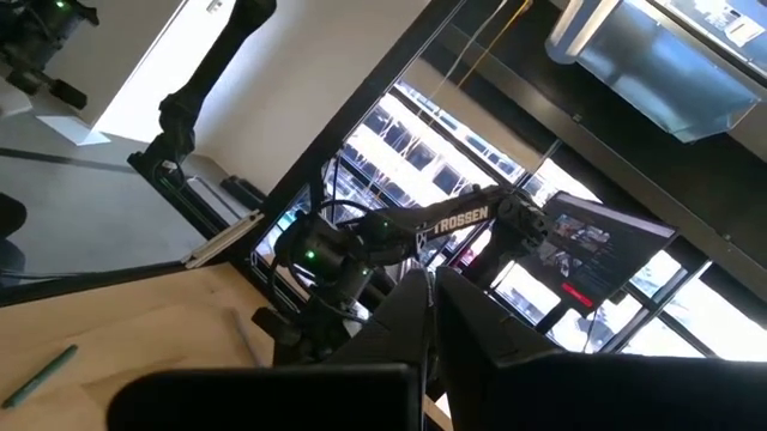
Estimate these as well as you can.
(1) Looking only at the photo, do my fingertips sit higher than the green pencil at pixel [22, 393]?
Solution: yes
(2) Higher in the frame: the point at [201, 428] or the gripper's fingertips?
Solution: the gripper's fingertips
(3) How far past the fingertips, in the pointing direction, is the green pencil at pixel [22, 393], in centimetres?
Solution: 14
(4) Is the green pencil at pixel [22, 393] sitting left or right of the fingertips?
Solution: left
